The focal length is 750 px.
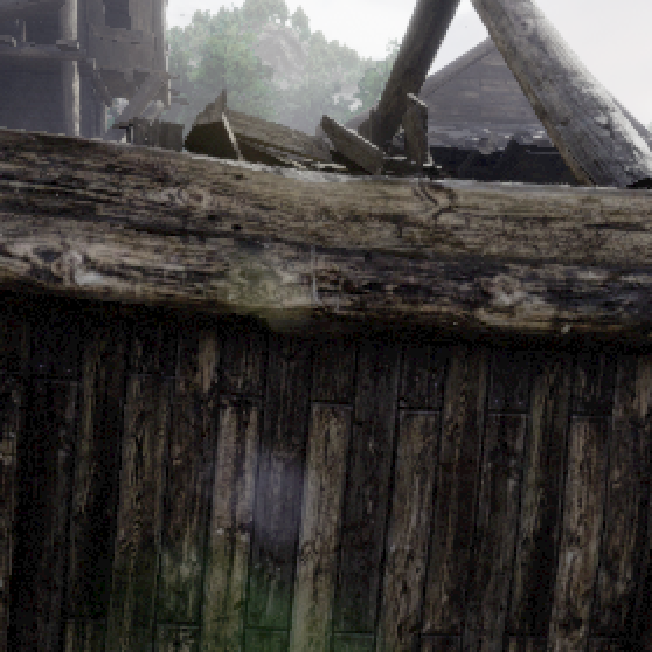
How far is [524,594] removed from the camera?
414 centimetres

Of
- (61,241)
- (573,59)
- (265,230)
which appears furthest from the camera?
(573,59)

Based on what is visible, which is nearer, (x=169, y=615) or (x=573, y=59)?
(x=169, y=615)

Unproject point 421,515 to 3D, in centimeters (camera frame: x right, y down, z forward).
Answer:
(50, 103, 402)

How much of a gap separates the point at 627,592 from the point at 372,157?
14.2 feet

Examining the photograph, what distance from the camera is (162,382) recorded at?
3.74 m

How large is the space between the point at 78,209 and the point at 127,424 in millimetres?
1087

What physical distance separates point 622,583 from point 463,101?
20498 mm

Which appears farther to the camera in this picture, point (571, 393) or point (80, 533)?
point (571, 393)

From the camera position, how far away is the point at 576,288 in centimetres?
399

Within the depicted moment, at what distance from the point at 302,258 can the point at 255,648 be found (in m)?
2.09

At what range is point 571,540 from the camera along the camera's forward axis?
4153mm

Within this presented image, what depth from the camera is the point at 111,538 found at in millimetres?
3736

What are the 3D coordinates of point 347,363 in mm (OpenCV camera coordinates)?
(93, 205, 3914)

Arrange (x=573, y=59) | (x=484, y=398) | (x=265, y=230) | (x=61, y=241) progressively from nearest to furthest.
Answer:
(x=61, y=241) → (x=265, y=230) → (x=484, y=398) → (x=573, y=59)

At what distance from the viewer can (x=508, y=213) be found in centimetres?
396

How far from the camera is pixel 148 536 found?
375cm

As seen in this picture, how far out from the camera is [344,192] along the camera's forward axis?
3.82 m

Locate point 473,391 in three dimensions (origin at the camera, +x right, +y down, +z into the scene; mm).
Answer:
(763, 361, 4046)

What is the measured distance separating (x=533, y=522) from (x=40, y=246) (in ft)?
9.64

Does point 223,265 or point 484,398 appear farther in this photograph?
point 484,398

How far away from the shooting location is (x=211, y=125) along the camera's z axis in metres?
5.56

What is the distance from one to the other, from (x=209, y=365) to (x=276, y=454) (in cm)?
59
